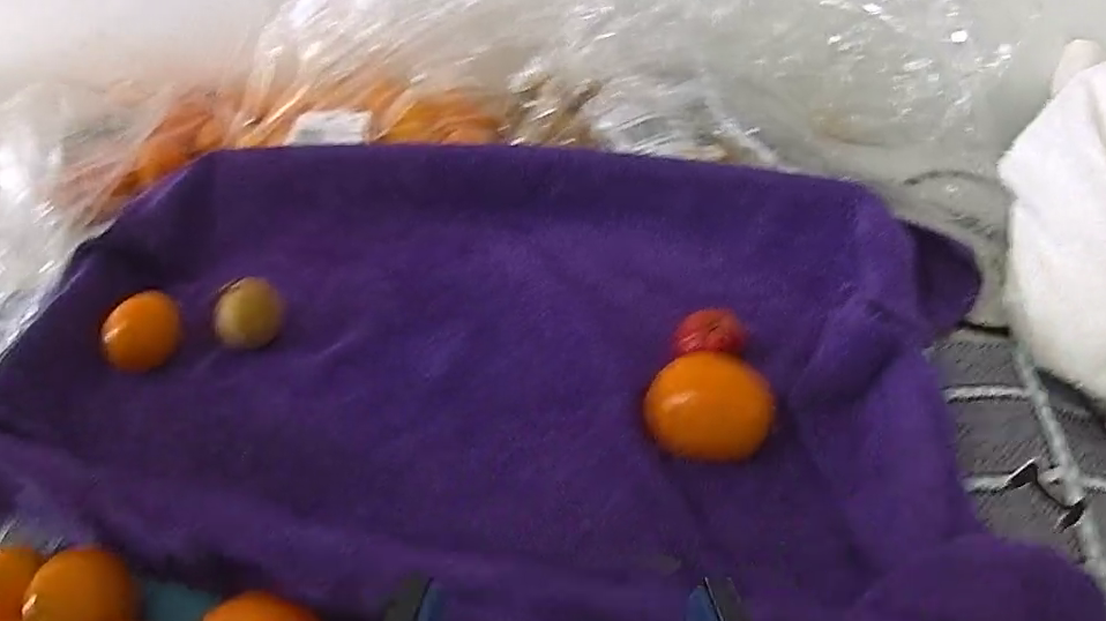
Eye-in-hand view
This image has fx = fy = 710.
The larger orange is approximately 4 cm in width.
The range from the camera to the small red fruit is 23 cm.
